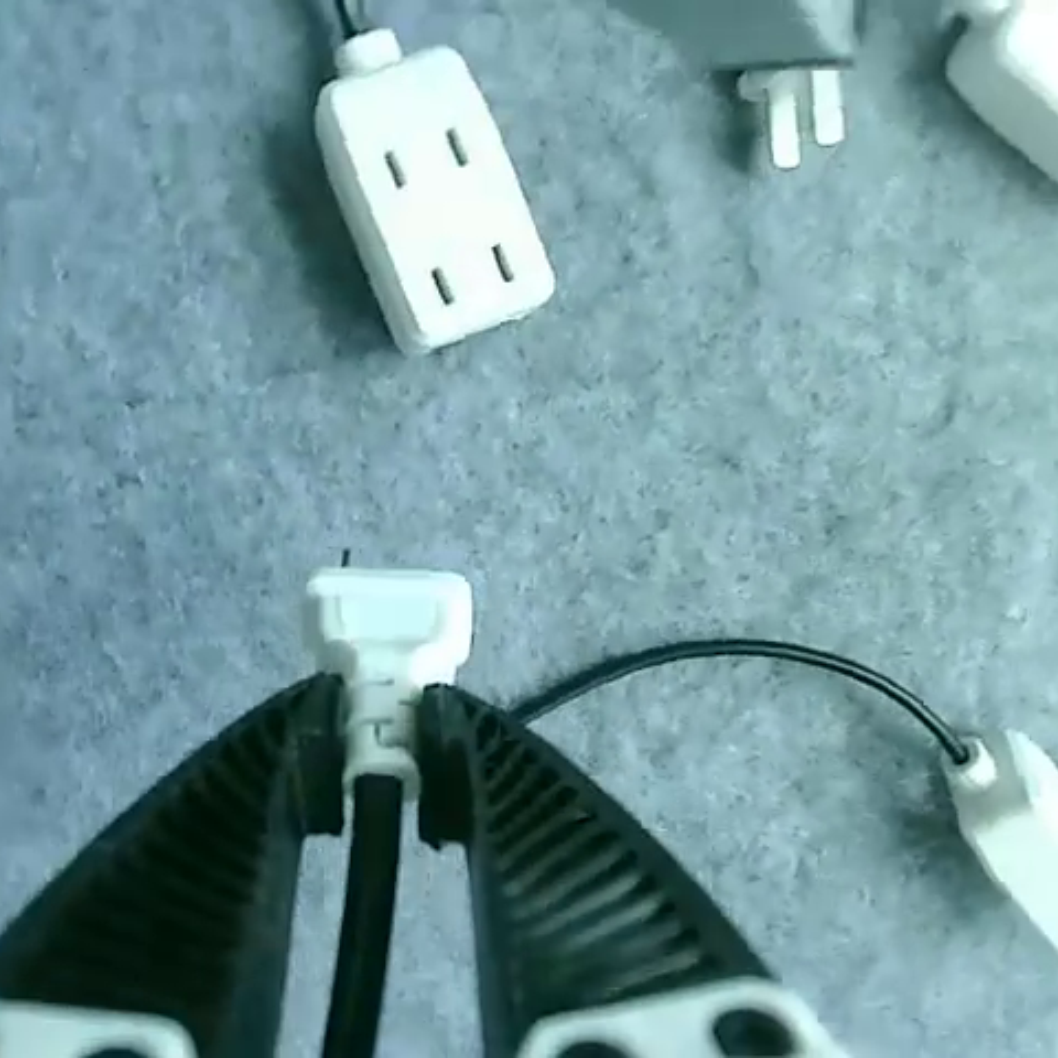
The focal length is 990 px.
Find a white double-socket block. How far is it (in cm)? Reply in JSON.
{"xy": [435, 195], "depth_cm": 17.6}
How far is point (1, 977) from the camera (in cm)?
7.8
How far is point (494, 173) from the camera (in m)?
0.178
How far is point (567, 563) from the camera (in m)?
0.209
